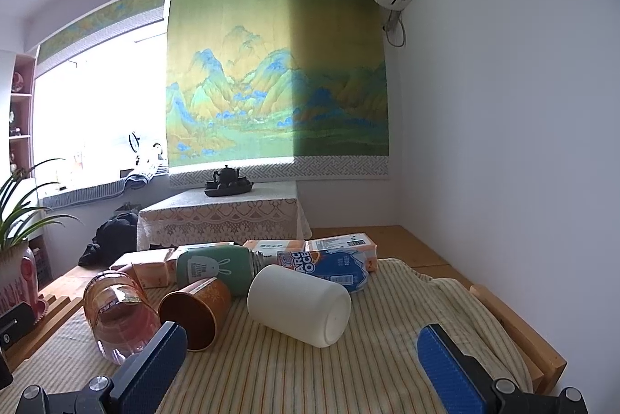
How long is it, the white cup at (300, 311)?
0.115 m

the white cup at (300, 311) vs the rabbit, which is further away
the rabbit

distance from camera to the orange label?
0.233 m

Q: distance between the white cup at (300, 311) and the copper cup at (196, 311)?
0.122 m

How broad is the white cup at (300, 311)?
0.068 m

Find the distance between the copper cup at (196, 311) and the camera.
0.296 m

